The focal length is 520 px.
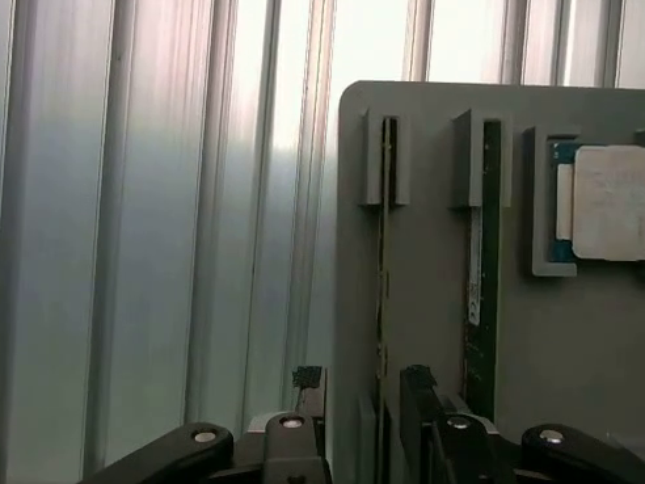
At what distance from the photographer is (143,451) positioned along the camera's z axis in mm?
96

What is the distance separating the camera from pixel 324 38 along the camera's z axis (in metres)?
0.21

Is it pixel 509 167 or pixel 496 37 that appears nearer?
pixel 509 167

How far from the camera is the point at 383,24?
20.5cm

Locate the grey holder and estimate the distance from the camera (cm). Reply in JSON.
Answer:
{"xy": [594, 348], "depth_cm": 20.3}

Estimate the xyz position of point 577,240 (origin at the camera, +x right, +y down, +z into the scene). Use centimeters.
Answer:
(9.4, -0.1, 18.9)

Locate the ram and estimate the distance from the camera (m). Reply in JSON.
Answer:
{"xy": [383, 259], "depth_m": 0.180}

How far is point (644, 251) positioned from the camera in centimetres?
19.0

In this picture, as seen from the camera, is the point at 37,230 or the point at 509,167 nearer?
the point at 509,167

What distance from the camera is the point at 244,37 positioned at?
205 mm

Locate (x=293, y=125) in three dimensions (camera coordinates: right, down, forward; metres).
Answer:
(-0.012, -0.047, 0.206)

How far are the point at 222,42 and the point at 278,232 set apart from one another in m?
0.08

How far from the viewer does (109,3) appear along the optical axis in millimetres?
203

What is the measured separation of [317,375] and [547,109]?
0.14m

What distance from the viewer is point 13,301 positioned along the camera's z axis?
0.21 meters

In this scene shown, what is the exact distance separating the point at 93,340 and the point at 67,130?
85mm

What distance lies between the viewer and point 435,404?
12.1 cm

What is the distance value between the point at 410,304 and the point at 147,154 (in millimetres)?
120
